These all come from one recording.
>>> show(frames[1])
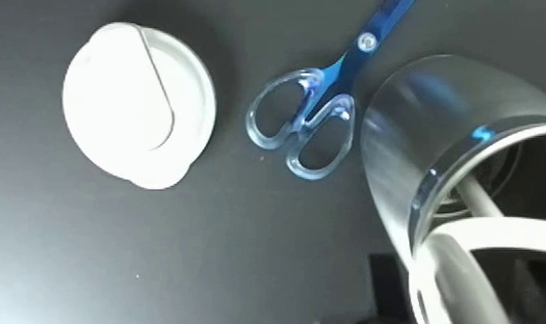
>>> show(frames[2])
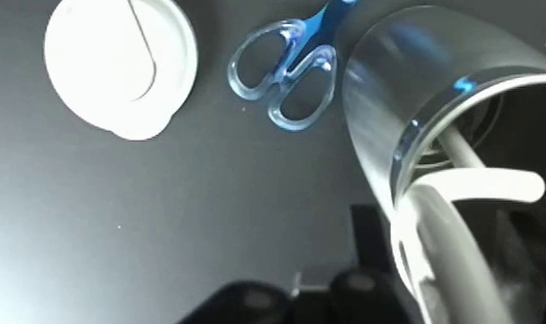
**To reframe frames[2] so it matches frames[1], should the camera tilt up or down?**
up

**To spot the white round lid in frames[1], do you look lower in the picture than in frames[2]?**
yes

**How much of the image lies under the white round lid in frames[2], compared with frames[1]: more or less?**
more

